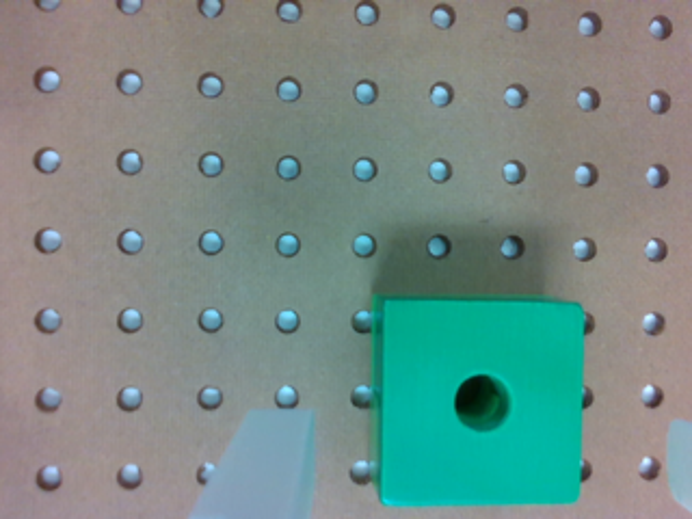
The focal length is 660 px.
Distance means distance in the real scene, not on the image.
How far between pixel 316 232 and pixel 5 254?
99 millimetres

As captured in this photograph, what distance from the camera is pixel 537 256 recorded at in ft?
0.75

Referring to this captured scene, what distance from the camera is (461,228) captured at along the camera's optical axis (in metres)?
0.23

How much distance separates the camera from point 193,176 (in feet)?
0.71

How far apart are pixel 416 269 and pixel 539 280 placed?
0.140 feet

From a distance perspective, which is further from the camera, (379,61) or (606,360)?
(379,61)

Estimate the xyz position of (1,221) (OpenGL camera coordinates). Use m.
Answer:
(-0.110, 0.012, -0.212)

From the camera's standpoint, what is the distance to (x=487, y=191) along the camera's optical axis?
0.23m

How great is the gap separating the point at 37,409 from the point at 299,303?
3.54 inches

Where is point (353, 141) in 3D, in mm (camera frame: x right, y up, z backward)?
(2, 39, -220)

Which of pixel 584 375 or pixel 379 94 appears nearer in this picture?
pixel 584 375

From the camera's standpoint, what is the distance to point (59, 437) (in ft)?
0.71

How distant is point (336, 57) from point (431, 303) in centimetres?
8.8

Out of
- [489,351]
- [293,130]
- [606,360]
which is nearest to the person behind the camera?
[606,360]

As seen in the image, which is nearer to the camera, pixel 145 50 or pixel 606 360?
pixel 606 360

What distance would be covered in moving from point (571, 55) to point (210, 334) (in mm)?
153

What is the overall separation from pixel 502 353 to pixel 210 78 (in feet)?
0.42

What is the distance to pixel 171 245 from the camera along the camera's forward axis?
0.709 ft

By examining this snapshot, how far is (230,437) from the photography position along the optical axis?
0.722 feet

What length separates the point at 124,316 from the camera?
0.22 m

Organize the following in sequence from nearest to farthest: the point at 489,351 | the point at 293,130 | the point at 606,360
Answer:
the point at 606,360 → the point at 489,351 → the point at 293,130

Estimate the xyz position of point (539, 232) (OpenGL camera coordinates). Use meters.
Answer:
(0.066, 0.009, -0.227)

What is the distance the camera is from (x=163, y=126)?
0.21 meters
